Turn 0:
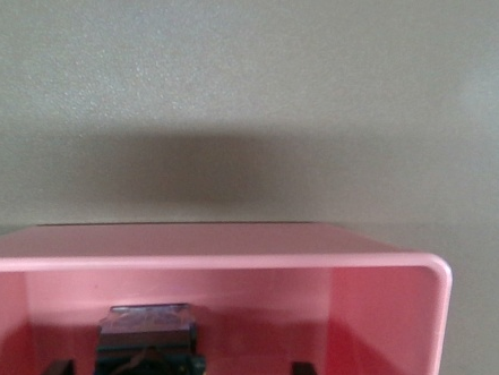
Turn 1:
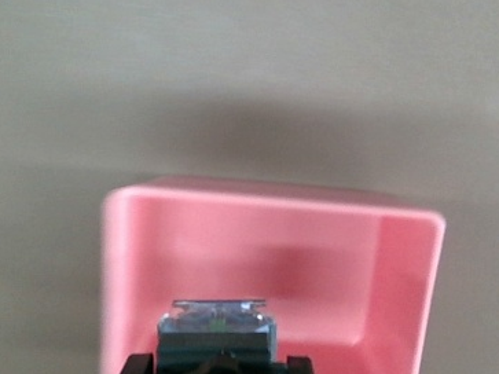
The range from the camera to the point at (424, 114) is 29 cm.
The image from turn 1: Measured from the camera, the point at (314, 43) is 28 cm away.
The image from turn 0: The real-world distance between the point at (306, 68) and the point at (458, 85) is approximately 6 cm.
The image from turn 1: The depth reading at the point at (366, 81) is 29 cm.
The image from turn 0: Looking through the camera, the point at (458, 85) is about 19 cm away.
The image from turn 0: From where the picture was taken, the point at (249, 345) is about 19 cm away.
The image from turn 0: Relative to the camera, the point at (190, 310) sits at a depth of 18 cm.
